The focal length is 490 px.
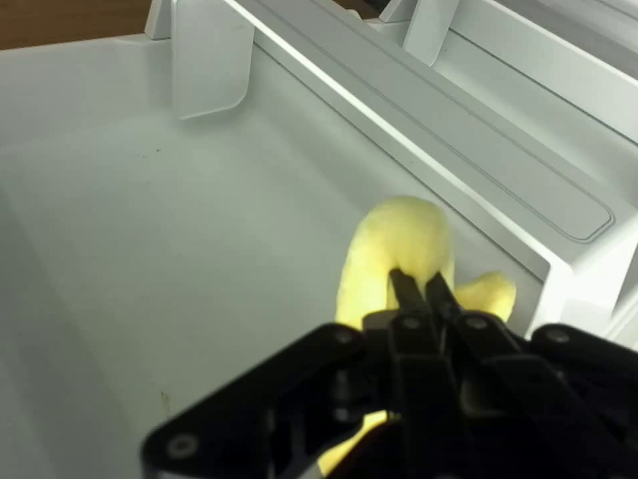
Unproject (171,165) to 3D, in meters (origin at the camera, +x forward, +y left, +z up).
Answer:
(0.468, 0.141, 0.071)

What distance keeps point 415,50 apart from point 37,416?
0.637 m

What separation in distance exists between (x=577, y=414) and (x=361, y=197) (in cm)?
37.9

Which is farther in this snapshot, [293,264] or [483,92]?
[483,92]

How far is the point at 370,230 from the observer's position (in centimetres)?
17.9

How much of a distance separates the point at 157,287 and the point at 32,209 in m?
0.125

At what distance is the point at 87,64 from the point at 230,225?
0.196 metres

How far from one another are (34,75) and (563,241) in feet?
1.400

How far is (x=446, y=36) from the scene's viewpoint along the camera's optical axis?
70.6 cm

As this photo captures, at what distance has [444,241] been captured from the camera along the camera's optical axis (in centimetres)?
17.1

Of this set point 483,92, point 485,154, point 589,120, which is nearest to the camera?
point 485,154

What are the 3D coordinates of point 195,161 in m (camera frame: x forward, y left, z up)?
(0.478, 0.121, 0.076)

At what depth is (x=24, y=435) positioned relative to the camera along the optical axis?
28.6cm

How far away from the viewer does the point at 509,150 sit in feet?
0.972

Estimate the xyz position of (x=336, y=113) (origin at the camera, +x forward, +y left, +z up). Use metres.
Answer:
(0.443, -0.016, 0.114)

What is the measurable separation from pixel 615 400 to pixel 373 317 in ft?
0.199

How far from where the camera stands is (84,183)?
0.427 meters

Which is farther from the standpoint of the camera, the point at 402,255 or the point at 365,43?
the point at 365,43

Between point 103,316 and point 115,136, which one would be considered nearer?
point 103,316

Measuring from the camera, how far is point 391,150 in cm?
40.9

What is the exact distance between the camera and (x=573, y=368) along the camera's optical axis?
0.366ft

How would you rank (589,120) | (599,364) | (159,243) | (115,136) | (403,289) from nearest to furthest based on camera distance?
(599,364) < (403,289) < (159,243) < (115,136) < (589,120)

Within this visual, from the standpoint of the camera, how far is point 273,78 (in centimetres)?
49.2
